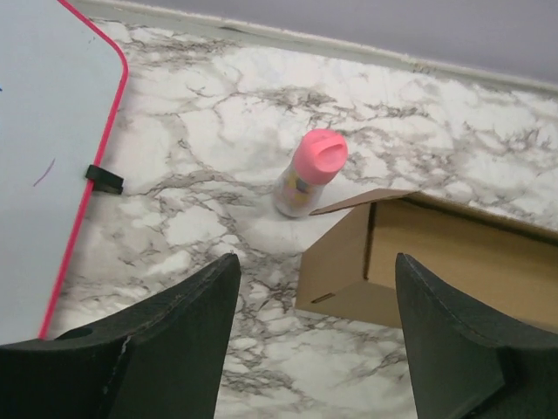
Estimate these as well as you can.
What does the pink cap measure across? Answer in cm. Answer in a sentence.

I'd put it at 4.0 centimetres.

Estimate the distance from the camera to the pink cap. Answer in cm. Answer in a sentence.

Its depth is about 31.4 centimetres.

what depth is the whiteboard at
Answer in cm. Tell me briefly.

Depth: 31.1 centimetres.

